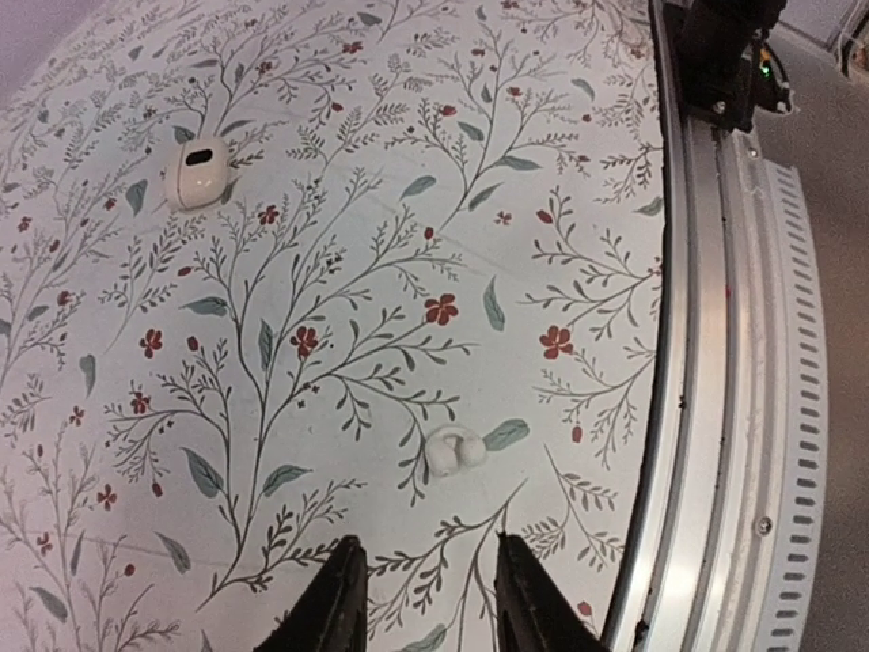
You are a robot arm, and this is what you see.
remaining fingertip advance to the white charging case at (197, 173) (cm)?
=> 20.8 cm along the approach axis.
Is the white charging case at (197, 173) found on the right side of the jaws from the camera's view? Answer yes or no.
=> no
